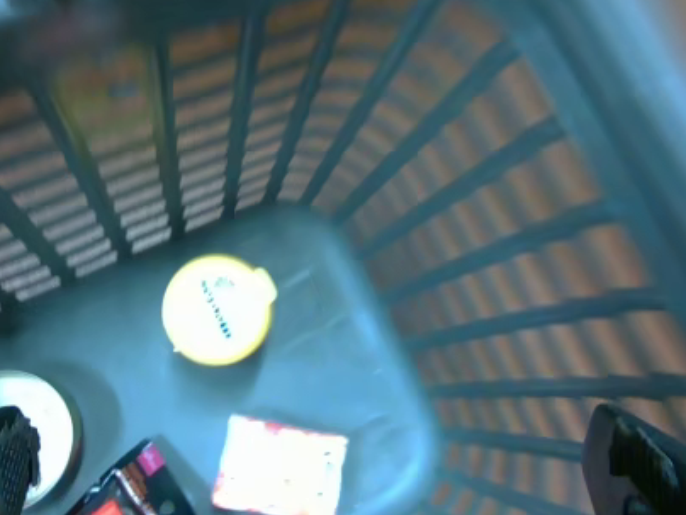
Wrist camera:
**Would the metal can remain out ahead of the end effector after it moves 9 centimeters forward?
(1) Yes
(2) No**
(1) Yes

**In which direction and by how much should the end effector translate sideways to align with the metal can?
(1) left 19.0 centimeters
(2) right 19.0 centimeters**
(1) left 19.0 centimeters

